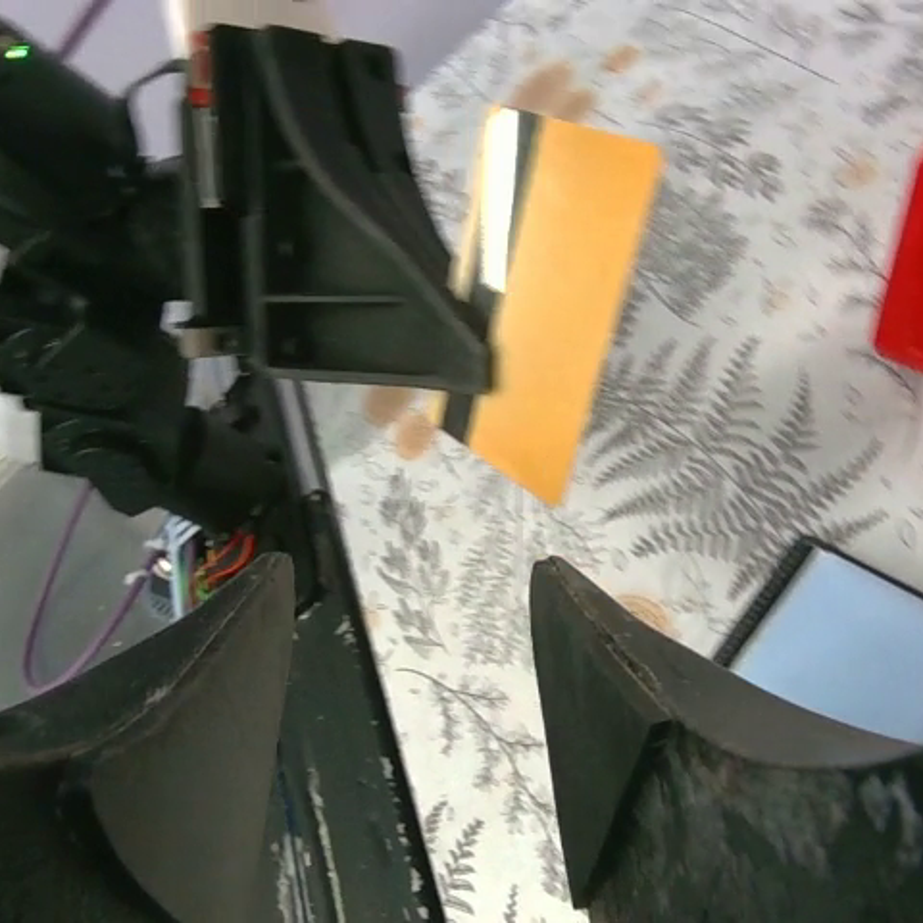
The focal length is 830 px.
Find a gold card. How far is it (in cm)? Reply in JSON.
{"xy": [562, 187], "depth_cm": 18.7}
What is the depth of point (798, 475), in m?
0.31
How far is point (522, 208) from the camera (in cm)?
19.7
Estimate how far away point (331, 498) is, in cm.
47.7
